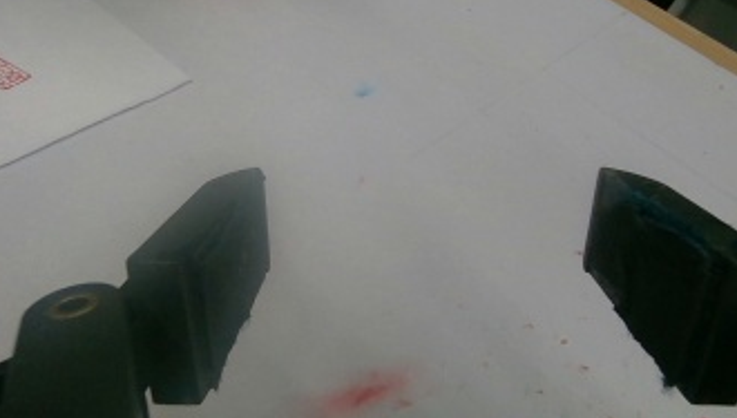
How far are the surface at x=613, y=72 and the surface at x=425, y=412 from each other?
0.264 meters
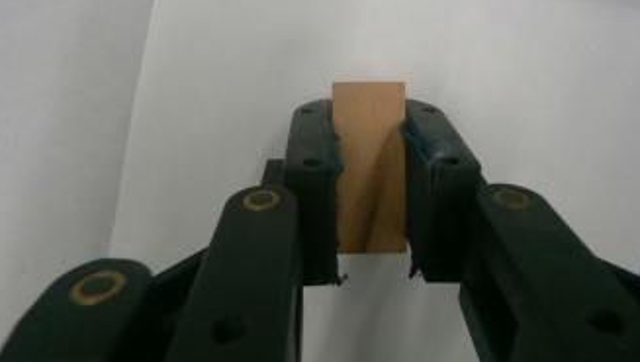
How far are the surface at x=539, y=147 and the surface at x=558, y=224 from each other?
0.044 meters
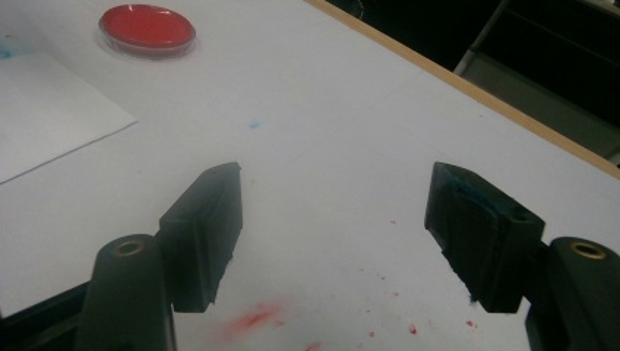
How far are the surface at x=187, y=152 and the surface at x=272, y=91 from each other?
0.109 meters
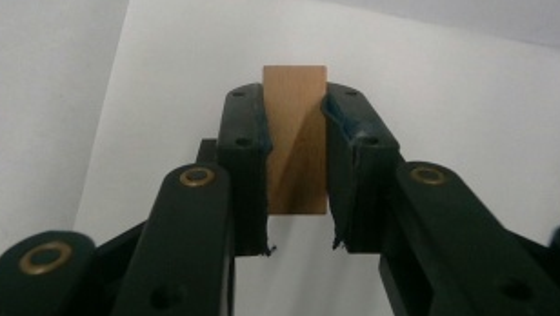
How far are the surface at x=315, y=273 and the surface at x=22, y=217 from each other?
0.098 meters
